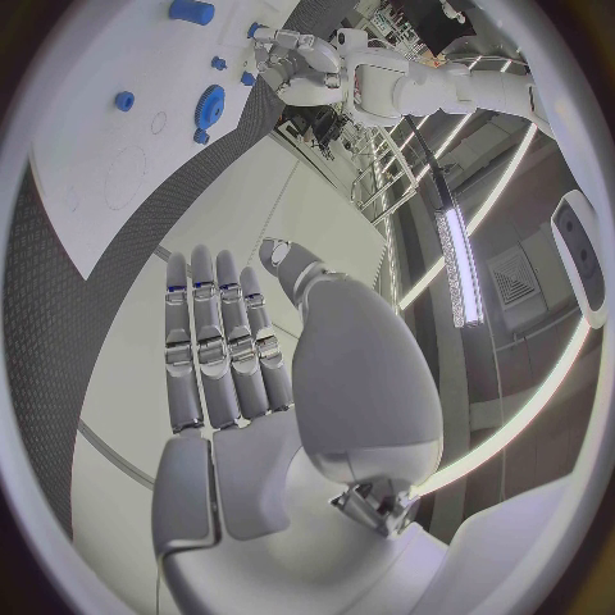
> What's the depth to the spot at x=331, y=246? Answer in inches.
51.0 inches
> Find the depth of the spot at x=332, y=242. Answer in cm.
129.6 centimeters
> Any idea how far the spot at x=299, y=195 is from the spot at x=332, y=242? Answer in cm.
39.2 centimeters
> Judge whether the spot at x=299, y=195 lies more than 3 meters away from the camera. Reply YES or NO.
NO
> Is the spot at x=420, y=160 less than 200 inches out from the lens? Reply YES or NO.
YES
